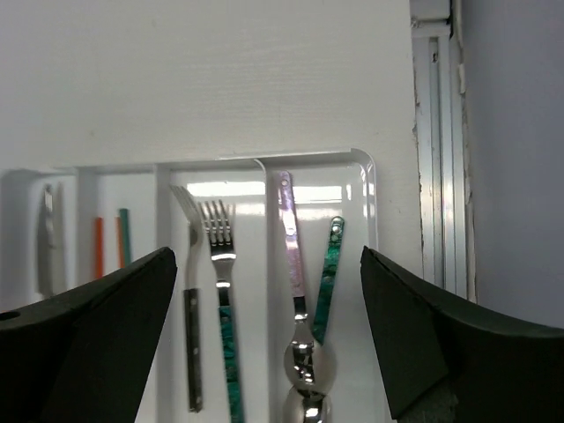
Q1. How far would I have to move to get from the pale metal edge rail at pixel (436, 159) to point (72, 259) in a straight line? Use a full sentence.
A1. A string stretched from the pale metal edge rail at pixel (436, 159) to point (72, 259) would measure 14.9 in.

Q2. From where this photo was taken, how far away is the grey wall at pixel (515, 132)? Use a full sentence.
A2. The grey wall at pixel (515, 132) is at a depth of 10.3 in.

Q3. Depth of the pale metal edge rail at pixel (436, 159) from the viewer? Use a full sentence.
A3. The distance from the camera to the pale metal edge rail at pixel (436, 159) comes out to 13.2 in.

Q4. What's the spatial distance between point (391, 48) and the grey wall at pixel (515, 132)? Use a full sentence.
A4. The vector from point (391, 48) to the grey wall at pixel (515, 132) has a length of 5.3 in.

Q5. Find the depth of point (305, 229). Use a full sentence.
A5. The depth of point (305, 229) is 12.7 in.

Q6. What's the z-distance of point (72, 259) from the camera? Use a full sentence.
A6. From the viewpoint of this photo, point (72, 259) is 13.8 in away.

